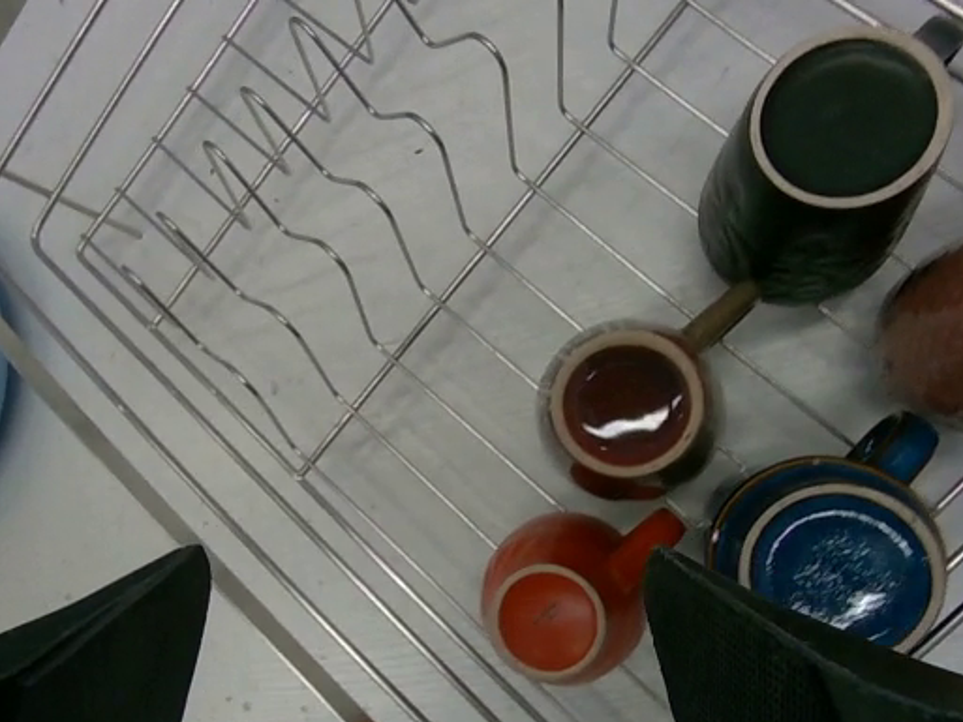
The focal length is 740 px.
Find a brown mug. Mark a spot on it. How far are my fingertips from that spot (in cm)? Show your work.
Where the fingertips would meet: at (420, 550), depth ≈ 14.9 cm
Brown mug: at (627, 392), depth ≈ 20.4 cm
Forward = object depth − fingertip depth = 20.4 − 14.9 = 5.5 cm
Right of the fingertips ≈ 5.7 cm
Down from the fingertips ≈ -3.7 cm
Total distance = √(forward² + right² + down²) = √(5.5² + 5.7² + (-3.7)²) = 8.7 cm
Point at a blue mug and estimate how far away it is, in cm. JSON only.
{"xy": [832, 535], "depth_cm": 19.5}
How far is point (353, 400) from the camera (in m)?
0.352
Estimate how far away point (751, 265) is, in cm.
24.6
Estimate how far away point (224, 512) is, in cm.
36.1
